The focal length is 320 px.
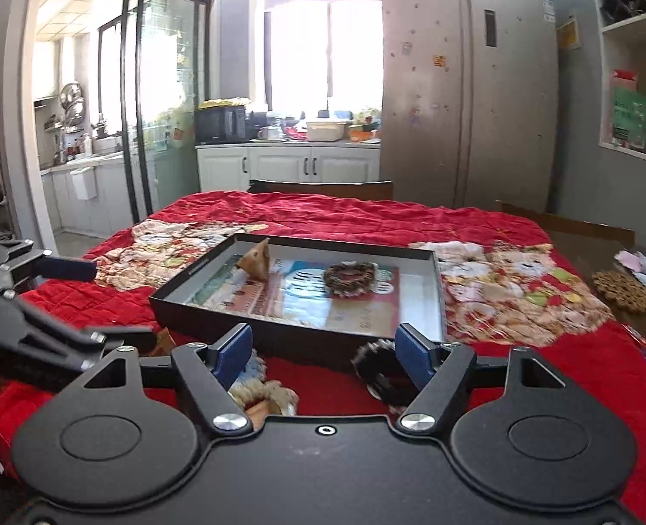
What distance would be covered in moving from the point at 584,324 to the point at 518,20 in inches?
60.20

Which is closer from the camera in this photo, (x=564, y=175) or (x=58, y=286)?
(x=58, y=286)

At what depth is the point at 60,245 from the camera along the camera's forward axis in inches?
97.11

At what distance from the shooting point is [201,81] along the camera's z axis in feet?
7.091

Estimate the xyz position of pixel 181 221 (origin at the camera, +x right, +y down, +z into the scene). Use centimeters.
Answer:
(-32.4, -9.1, 67.9)

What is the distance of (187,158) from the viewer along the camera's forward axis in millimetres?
2242

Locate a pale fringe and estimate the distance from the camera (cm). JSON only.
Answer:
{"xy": [379, 367], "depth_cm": 26.6}

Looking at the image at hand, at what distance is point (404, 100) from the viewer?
1349mm

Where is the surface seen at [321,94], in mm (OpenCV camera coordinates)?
(-13, -1275, 2200)

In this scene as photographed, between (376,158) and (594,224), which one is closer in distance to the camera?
(594,224)

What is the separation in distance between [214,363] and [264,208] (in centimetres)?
67.1

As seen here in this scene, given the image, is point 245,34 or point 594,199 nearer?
point 594,199

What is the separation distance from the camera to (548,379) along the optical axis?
0.220ft

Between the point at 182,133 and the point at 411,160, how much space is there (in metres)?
1.731

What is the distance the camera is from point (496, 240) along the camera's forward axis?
0.561 metres

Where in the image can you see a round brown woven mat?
[624,292]

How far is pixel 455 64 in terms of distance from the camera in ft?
3.931

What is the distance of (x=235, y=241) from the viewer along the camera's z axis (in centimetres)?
51.6

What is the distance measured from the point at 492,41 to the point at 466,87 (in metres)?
0.292

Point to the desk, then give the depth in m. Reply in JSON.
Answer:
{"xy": [586, 242], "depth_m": 0.596}
